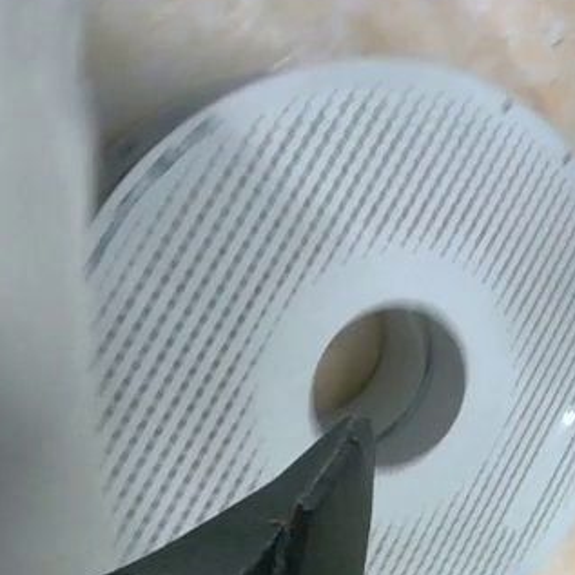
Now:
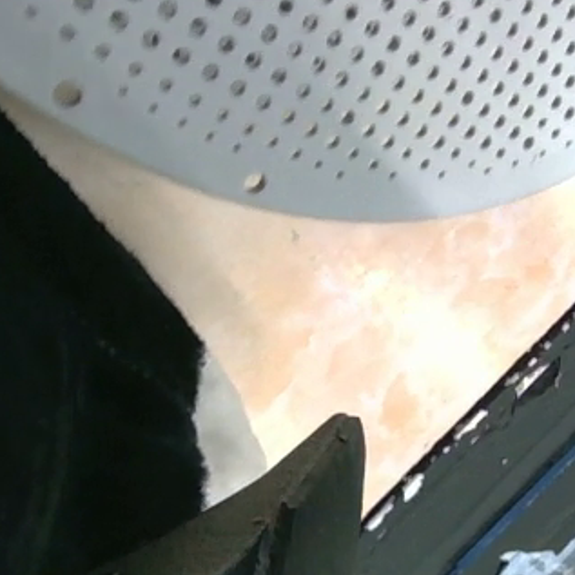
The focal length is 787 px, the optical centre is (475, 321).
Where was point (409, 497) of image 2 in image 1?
out of view
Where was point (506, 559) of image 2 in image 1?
out of view
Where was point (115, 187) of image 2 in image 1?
out of view
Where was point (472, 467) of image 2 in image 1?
out of view
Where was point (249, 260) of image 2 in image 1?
out of view
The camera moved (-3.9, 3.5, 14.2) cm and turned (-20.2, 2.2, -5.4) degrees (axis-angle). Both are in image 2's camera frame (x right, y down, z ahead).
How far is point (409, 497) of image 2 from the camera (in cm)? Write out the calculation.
Match in image 1: out of view, so can't triangulate
Depth ~ 29.8 cm
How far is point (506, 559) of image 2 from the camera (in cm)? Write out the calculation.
Match in image 1: out of view, so can't triangulate
Depth ~ 35.3 cm
